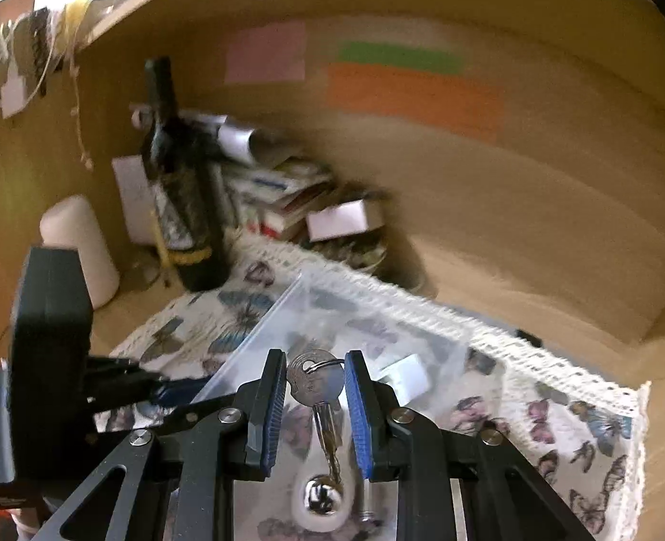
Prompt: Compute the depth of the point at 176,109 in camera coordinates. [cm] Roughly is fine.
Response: 25 centimetres

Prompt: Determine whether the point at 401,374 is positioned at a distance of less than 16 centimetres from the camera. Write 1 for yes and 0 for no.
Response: 0

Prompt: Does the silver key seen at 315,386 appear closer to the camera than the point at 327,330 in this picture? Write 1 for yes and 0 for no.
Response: 1

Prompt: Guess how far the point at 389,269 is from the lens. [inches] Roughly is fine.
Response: 15 inches

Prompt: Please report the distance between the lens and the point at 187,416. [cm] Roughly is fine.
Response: 14 centimetres

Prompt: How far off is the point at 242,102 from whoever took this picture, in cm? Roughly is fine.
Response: 38 centimetres

